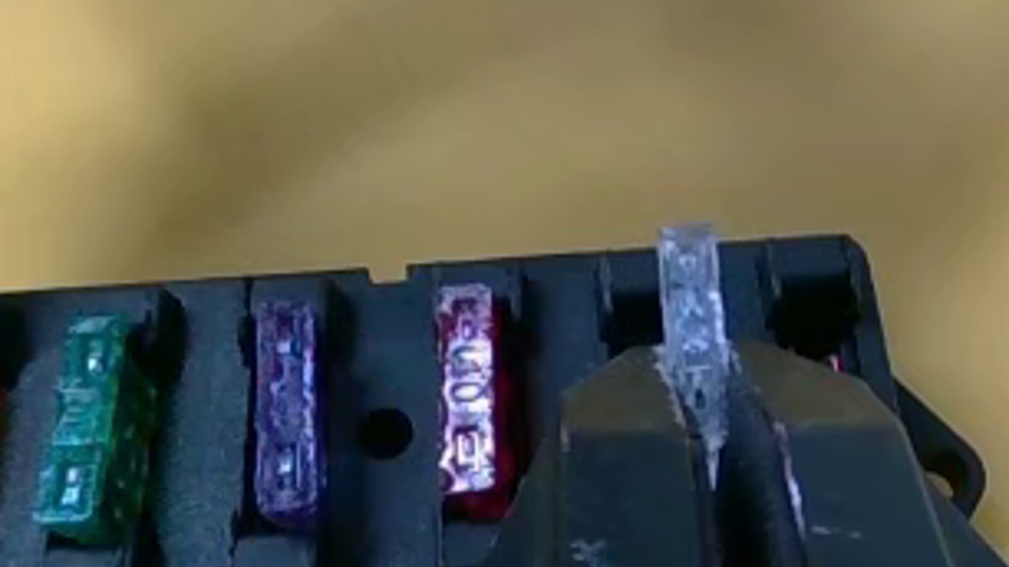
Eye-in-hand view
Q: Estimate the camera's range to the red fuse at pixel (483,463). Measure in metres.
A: approximately 0.112 metres
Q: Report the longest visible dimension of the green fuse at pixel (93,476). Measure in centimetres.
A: approximately 2.1 centimetres
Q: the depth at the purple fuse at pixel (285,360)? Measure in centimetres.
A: approximately 11.7 centimetres
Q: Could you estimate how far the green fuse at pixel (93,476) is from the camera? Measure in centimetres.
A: approximately 11.1 centimetres
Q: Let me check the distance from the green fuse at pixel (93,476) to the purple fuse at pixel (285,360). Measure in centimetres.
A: approximately 1.9 centimetres
